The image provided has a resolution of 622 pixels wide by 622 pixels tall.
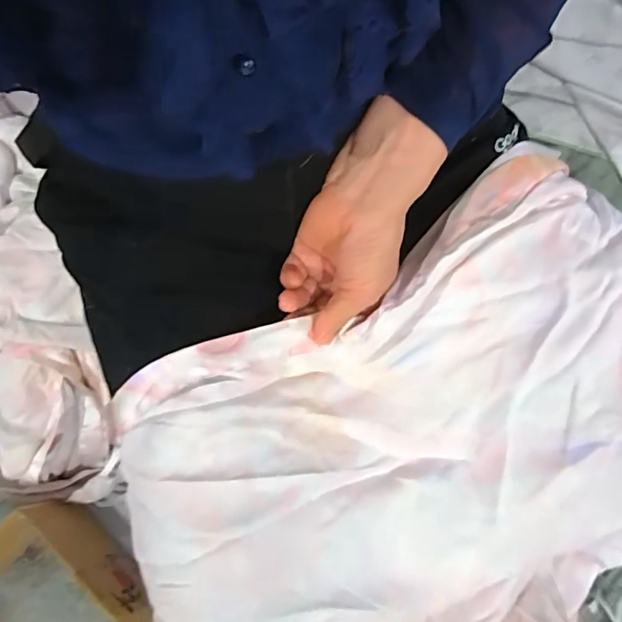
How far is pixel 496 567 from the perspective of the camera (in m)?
0.40

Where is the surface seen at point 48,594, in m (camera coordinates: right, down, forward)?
(-0.357, 0.384, 0.640)

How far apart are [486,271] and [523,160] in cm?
9.0

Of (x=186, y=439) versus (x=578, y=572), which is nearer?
(x=186, y=439)

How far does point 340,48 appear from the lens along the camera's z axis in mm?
223

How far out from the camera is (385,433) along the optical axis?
1.266 ft

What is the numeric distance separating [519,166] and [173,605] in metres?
0.41

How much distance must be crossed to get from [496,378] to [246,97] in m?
0.28

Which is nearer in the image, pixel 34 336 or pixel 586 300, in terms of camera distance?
pixel 586 300

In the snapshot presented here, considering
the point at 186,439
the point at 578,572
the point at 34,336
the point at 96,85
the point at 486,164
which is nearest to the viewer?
the point at 96,85

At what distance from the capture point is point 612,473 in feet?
1.18

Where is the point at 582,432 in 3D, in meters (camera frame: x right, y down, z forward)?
(0.197, 0.088, 0.355)

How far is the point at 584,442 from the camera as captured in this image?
1.166ft

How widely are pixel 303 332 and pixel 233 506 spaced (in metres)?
0.13

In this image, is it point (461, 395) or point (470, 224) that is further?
point (461, 395)

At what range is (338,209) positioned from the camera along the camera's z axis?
32.2 cm

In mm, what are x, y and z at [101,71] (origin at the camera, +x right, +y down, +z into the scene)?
(-93, -106, 203)

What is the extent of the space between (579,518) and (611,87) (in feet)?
1.55

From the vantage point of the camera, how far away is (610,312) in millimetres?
345

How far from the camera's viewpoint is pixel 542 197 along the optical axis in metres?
0.36

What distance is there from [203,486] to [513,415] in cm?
24.0

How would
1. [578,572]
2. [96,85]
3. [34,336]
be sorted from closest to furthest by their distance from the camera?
[96,85] → [34,336] → [578,572]

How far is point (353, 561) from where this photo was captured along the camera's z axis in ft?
1.17
